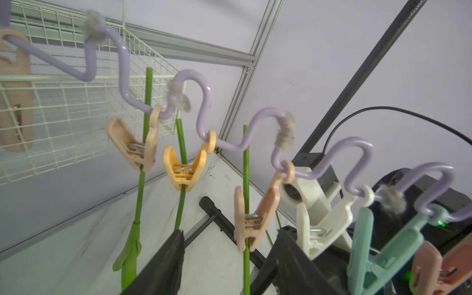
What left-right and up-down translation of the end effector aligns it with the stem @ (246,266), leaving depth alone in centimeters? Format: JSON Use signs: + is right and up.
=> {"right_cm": 1.1, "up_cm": -4.5}
